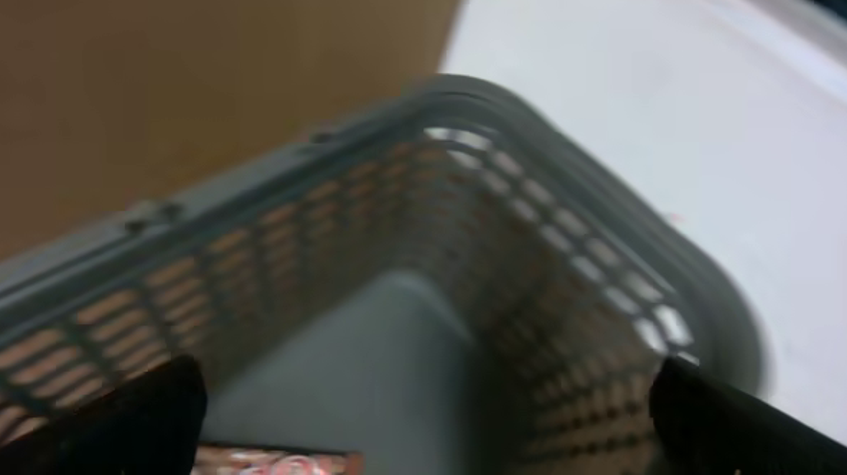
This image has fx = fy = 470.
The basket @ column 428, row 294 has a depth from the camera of fifty-four centimetres.
